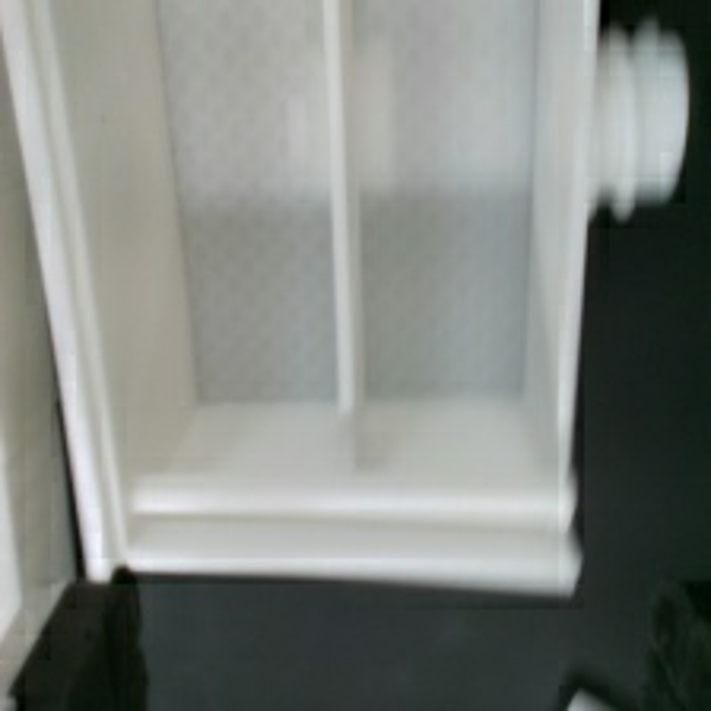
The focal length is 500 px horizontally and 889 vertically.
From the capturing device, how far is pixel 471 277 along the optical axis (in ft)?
0.586

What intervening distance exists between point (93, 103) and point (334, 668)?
0.517 feet

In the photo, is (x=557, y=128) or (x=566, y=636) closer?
(x=557, y=128)

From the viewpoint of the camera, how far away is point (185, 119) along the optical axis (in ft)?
0.573

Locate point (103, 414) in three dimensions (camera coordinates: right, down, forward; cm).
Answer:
(-7.1, 1.0, 13.9)

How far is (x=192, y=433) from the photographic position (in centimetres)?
18.4

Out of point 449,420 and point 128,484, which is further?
point 449,420

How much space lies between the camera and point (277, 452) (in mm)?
165

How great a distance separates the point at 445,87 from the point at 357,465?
7.6 cm

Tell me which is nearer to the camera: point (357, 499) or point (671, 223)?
point (357, 499)

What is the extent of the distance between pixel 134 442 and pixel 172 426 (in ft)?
0.075

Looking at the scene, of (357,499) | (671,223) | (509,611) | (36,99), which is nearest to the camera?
(36,99)

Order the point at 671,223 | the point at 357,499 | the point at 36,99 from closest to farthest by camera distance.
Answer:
1. the point at 36,99
2. the point at 357,499
3. the point at 671,223

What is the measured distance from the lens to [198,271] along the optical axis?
0.186 metres

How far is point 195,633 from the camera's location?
224mm

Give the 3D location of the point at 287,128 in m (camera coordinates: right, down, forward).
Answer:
(-0.025, -0.043, 0.173)

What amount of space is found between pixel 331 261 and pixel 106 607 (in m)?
0.117

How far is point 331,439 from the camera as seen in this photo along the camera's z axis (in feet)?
0.557

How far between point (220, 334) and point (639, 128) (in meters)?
0.142

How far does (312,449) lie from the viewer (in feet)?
0.544

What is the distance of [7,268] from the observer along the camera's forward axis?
174mm

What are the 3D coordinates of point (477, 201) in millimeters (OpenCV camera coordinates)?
(40, -29, 173)

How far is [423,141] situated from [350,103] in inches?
1.01
